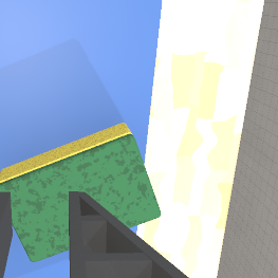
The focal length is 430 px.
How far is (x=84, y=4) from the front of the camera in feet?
0.821

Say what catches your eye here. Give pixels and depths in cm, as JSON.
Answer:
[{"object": "sponge", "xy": [77, 168], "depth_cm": 24.7}]

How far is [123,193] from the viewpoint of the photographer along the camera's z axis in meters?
0.257

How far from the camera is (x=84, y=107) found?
269 mm

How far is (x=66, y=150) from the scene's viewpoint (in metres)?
0.260

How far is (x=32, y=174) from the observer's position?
24.3cm

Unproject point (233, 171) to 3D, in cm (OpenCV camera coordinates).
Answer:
(6.3, 2.3, 30.5)

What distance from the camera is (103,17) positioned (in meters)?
0.255

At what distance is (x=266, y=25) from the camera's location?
0.866 m

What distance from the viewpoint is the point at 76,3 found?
24.9 cm
